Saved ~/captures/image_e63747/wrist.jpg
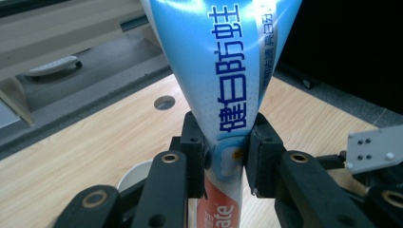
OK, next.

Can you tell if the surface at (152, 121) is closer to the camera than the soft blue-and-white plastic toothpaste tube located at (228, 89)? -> No
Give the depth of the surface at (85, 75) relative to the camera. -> About 1787 mm
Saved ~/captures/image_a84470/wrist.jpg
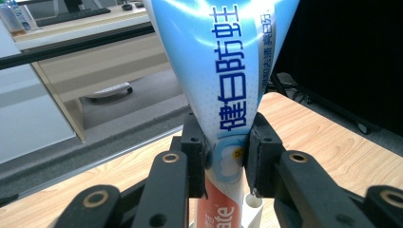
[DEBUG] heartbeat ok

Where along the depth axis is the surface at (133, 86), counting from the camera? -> About 2198 mm
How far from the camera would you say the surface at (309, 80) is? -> About 1512 mm
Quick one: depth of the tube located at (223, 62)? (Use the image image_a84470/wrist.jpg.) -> About 71 mm
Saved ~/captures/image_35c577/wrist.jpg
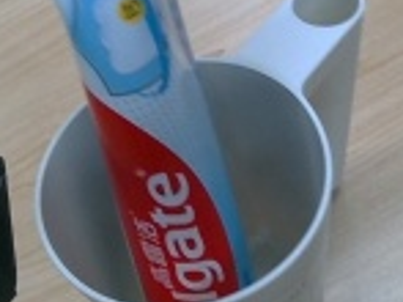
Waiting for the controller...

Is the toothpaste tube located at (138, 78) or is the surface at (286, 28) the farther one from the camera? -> The surface at (286, 28)
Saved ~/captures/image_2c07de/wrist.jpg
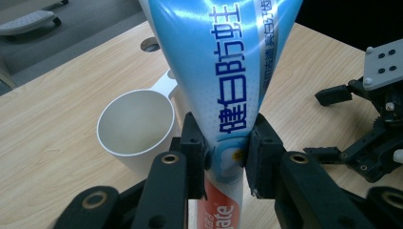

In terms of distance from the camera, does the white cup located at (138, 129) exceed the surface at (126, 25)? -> No
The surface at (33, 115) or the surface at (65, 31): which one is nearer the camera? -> The surface at (33, 115)
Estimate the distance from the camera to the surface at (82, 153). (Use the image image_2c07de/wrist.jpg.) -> About 292 mm
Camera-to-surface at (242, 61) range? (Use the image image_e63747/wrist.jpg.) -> About 70 mm
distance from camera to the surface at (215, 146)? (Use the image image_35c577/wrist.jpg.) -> About 149 mm
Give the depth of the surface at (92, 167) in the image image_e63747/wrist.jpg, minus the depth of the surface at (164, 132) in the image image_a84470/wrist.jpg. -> -1150 mm
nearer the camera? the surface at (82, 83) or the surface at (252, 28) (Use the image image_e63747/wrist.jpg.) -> The surface at (252, 28)
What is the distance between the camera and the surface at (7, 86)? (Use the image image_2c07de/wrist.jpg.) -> About 1262 mm
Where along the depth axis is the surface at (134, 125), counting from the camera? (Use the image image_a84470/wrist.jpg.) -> About 1617 mm
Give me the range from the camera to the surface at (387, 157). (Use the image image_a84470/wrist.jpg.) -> About 378 mm
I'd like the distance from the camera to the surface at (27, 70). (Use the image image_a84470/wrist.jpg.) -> About 1146 mm
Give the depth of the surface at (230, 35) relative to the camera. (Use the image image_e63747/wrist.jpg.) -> About 67 mm
